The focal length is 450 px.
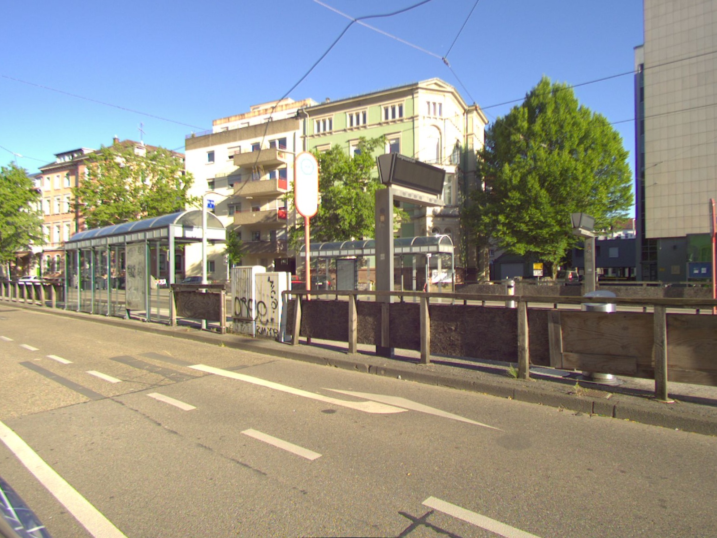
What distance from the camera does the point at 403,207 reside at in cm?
3618

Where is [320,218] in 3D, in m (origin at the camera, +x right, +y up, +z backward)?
(-2.83, 3.68, -33.58)

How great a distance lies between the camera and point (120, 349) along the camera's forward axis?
879cm

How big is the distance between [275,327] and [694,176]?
116 ft

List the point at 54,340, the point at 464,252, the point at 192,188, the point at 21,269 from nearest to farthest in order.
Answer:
the point at 54,340 < the point at 464,252 < the point at 192,188 < the point at 21,269

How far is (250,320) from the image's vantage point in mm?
9225

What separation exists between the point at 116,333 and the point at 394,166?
8524 mm

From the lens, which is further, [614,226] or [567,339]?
[614,226]

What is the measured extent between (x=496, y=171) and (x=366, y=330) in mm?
28693

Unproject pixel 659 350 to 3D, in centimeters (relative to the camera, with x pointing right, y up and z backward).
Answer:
(313, -83, -468)

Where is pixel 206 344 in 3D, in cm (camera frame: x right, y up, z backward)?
(-316, -152, -925)

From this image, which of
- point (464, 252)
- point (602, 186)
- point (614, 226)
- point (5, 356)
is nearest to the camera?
point (5, 356)

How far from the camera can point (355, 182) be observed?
109 ft

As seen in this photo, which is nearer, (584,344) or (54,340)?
(584,344)

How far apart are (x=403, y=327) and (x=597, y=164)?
1066 inches

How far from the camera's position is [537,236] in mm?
31177

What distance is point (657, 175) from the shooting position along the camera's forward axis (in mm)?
33583

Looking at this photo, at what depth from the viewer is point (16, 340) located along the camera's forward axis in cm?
1030

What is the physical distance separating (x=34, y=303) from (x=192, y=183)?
2859 cm

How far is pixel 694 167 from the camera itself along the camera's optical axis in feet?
105

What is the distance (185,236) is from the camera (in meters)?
11.7

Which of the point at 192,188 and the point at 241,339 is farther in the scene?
the point at 192,188

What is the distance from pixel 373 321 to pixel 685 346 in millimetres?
4024
